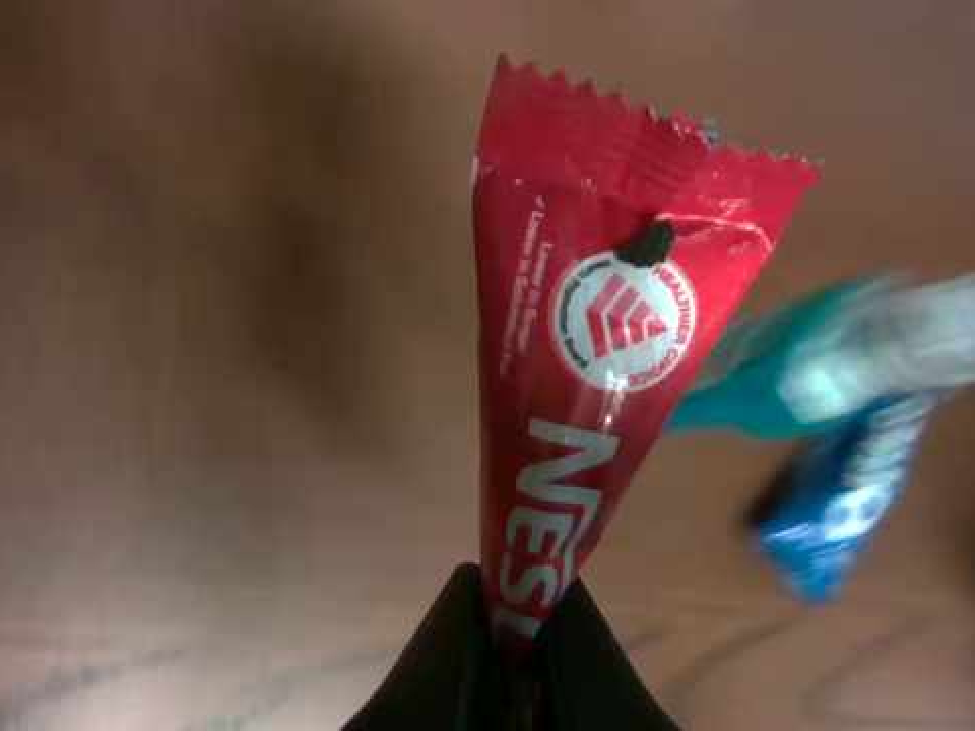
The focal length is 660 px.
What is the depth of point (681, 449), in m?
0.37
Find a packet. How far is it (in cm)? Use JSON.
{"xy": [632, 216], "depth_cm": 6.6}
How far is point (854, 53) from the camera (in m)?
0.48
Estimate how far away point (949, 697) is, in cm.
41.8
